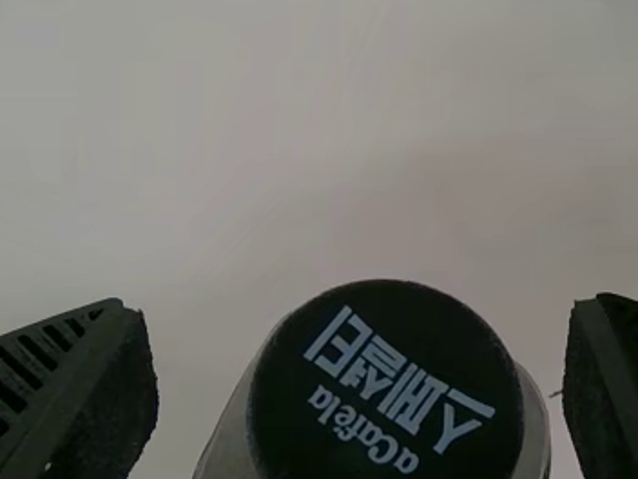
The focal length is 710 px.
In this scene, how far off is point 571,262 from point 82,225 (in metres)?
0.202

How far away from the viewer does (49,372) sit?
4.04 inches

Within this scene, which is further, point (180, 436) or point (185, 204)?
point (185, 204)

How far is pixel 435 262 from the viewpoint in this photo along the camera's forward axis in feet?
0.946

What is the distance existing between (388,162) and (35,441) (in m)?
0.239

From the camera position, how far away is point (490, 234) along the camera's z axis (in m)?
0.293

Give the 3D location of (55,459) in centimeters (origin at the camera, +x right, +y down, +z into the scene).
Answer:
(-3.1, 2.6, 8.8)

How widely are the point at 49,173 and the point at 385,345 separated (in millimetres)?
247

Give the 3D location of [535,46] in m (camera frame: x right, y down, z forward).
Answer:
(0.107, -0.095, 0.340)

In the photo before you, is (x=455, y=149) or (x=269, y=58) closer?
(x=455, y=149)

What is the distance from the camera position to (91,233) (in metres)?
0.300

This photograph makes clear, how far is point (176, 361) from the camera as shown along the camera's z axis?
0.897 ft

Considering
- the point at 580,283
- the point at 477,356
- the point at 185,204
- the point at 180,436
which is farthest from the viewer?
the point at 185,204

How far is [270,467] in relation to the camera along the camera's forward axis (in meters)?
0.097

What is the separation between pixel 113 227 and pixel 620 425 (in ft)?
0.816

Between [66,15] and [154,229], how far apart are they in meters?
0.127

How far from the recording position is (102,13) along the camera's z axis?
0.354 meters

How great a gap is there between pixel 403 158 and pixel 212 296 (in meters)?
0.101

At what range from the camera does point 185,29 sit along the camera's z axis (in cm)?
34.8

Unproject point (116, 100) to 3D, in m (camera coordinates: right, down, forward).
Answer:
(-0.089, -0.062, 0.330)

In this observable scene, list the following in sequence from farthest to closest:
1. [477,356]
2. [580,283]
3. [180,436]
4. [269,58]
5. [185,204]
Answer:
[269,58] > [185,204] > [580,283] > [180,436] > [477,356]

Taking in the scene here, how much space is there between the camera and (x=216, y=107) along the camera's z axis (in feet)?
1.072
